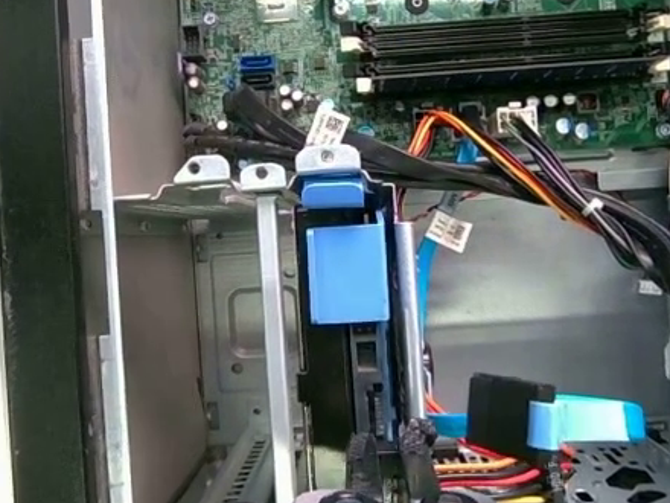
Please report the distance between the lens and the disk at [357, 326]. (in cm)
The camera is 16.6 cm from the disk at [357, 326].

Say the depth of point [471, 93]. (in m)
It's roughly 0.291 m from the lens.

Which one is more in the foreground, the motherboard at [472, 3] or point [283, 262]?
That's point [283, 262].

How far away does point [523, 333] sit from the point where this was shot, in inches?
About 12.4 in from the camera.

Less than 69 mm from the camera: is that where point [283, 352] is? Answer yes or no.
no

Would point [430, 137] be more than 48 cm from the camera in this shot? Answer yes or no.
no

